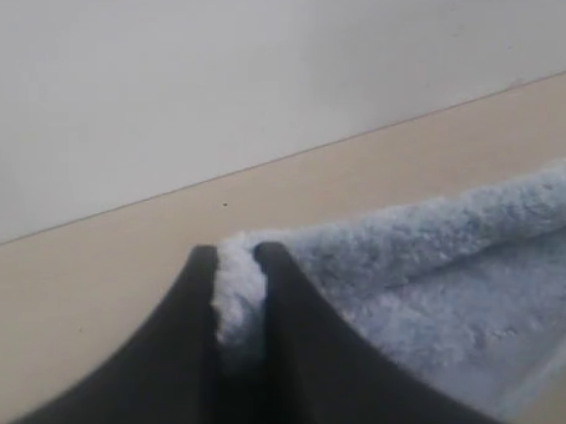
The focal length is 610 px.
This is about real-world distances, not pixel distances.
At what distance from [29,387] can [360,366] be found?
2.142ft

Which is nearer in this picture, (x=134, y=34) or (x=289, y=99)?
(x=134, y=34)

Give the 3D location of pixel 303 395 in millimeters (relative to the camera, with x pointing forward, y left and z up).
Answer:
(68, -2, -19)

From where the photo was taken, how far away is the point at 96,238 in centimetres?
75.3

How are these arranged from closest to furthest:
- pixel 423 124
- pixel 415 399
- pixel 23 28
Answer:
pixel 415 399, pixel 23 28, pixel 423 124

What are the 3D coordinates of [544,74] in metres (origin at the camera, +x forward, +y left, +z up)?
(0.771, -0.318, 0.170)

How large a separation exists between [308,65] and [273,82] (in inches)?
1.69

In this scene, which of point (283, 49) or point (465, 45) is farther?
point (465, 45)

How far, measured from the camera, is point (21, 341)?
68.3cm

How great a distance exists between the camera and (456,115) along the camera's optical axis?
77.0 centimetres

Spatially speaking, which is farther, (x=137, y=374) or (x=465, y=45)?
(x=465, y=45)

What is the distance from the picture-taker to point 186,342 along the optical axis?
0.264ft

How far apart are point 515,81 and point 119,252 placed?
52.6 centimetres

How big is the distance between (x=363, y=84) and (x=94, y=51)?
1.009 feet

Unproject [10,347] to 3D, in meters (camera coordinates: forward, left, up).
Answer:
(0.680, 0.302, -0.149)

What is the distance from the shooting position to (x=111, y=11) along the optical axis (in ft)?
1.84

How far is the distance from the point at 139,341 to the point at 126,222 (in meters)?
0.70

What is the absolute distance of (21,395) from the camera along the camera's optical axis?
642 mm

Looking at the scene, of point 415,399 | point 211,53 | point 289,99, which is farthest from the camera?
point 289,99

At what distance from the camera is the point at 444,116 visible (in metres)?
0.77

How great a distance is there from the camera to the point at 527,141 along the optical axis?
28.52 inches

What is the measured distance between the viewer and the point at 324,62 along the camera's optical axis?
0.67m

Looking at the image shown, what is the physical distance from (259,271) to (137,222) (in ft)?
2.22
